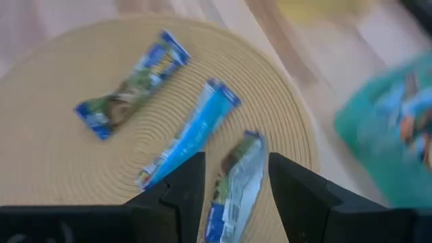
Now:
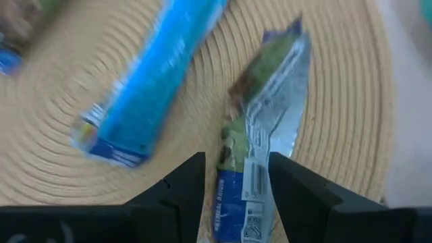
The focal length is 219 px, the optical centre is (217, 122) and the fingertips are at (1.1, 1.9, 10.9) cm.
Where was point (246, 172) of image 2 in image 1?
[226, 206]
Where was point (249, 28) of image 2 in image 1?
[237, 131]
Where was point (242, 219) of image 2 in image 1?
[221, 231]
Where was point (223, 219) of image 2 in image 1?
[211, 229]
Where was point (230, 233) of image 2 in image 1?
[214, 238]
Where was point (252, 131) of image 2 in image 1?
[232, 184]
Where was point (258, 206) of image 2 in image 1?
[231, 226]
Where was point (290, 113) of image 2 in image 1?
[255, 177]
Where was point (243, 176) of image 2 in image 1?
[224, 207]
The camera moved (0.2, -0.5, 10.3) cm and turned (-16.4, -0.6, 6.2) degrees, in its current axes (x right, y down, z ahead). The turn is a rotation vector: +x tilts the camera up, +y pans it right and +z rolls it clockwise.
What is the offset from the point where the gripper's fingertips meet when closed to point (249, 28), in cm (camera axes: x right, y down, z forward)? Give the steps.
In image 1: (237, 131)
Lens distortion: small
Corrected for the turn = (237, 131) rotated by (16.4, 0.6, -6.2) degrees = (237, 65)
Disparity in y = 65 − 28 = 37 px
Pixels from centre = 65 − 122 = -57 px
Depth = (focal length × move down − pixels from centre × move ahead) / disparity = (219 × (-0.5) − (-57) × 10.3) / 37 = (-109.5 − (-587.1)) / 37 = 477.6 / 37 = 12.9 cm
Right of the camera = (x − centre x) × depth / focal length = (249 − 217) × 12.9 / 219 = 1.9 cm
Down from the camera = (y − centre y) × depth / focal length = (28 − 122) × 12.9 / 219 = -5.5 cm
Offset = (right, down, depth) − fingertips = (1.9, -5.5, 12.9) − (1.1, 1.9, 10.9) = (0.8, -7.4, 2.0) cm
Between the fingers? no
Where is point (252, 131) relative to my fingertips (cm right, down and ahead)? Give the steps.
In image 1: (232, 184)
Lens distortion: small
Corrected for the turn = (232, 184) rotated by (16.4, 0.6, -6.2) degrees = (237, 118)
Disparity in x = 237 − 252 = -15 px
Pixels from centre = 237 − 217 = 20 px
Depth = (focal length × move right − pixels from centre × move ahead) / disparity = (219 × 0.2 − 20 × 10.3) / (-15) = (43.8 − 206) / (-15) = -162.2 / (-15) = 10.8 cm
Right of the camera = (x − centre x) × depth / focal length = (252 − 217) × 10.8 / 219 = 1.7 cm
Down from the camera = (y − centre y) × depth / focal length = (131 − 122) × 10.8 / 219 = 0.4 cm
Offset = (right, down, depth) − fingertips = (1.7, 0.4, 10.8) − (1.1, 1.9, 10.9) = (0.6, -1.5, -0.1) cm
Between the fingers? maybe
